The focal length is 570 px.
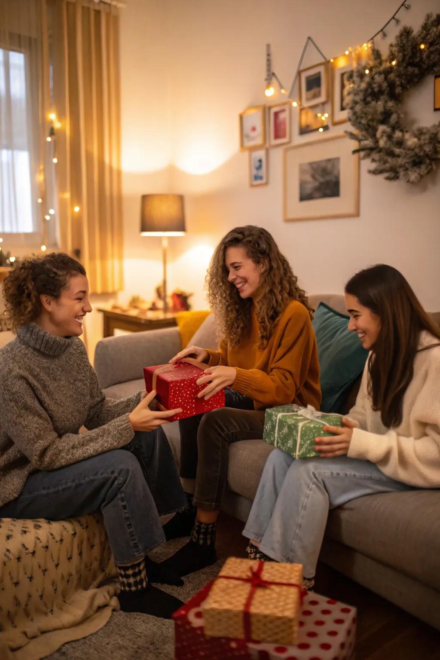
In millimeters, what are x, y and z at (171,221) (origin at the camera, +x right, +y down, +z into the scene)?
(-331, -745, 3930)

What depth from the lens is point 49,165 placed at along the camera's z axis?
12.7 ft

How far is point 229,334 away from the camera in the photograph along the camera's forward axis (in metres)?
2.26

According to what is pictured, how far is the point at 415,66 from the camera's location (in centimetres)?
243

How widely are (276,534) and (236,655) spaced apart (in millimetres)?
497

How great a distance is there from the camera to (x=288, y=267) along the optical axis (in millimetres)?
2158

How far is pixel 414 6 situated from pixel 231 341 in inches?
65.8

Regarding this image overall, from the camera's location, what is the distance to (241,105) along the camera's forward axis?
366 centimetres

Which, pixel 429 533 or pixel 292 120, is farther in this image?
pixel 292 120

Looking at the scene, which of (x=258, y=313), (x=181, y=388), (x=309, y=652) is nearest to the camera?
(x=309, y=652)

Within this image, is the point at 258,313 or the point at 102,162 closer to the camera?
the point at 258,313

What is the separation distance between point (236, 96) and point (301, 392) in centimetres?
238

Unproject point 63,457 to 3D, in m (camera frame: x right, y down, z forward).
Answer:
(-0.45, 0.36, 1.63)

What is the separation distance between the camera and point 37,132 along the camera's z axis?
3.75 metres

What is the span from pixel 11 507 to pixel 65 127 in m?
2.90

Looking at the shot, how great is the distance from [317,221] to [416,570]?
210 centimetres

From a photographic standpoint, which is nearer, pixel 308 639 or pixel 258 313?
pixel 308 639

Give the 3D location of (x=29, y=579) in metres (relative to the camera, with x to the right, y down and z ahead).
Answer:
(-0.51, 0.67, 1.55)

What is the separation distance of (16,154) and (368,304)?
291 centimetres

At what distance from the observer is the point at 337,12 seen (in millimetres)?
2889

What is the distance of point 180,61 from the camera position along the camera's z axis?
4180 mm

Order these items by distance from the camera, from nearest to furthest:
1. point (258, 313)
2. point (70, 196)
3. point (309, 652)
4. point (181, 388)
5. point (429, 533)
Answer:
point (309, 652) → point (429, 533) → point (181, 388) → point (258, 313) → point (70, 196)

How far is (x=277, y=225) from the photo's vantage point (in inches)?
135
